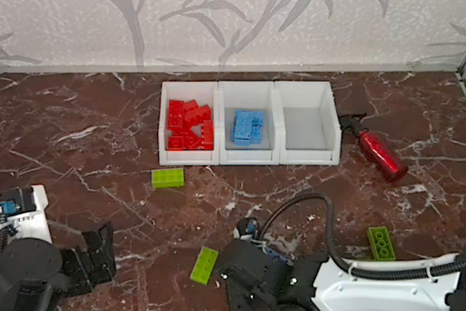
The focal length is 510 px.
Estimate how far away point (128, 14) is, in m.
1.155
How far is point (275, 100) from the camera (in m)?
1.075
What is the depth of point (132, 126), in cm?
112.7
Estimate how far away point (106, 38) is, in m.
1.205
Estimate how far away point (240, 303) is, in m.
0.784
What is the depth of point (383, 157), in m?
1.038
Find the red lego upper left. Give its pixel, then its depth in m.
(193, 130), 1.093 m
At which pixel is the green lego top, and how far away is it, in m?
(161, 179), 1.018 m
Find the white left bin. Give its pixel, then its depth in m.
(200, 91), 1.106 m
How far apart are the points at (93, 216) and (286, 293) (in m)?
0.465
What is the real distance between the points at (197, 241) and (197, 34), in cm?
49.3
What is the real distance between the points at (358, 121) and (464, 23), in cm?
36.0
